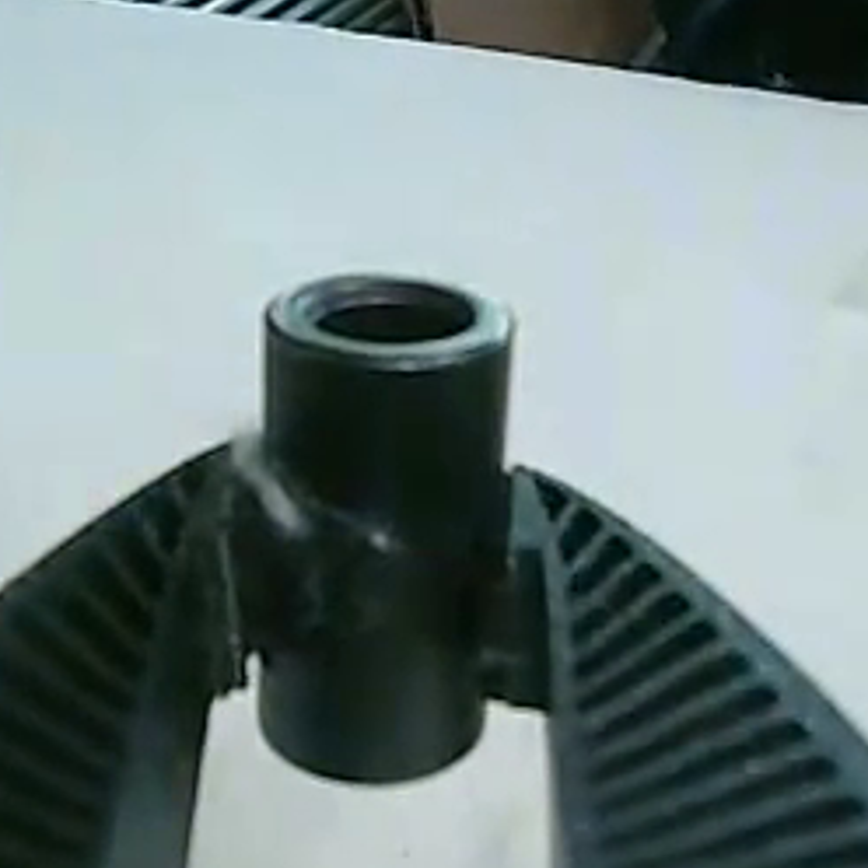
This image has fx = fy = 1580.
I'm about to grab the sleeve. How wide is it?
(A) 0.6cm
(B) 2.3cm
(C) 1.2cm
B
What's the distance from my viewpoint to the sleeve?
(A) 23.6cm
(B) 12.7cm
B
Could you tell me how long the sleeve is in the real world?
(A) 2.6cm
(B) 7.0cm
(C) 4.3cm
C
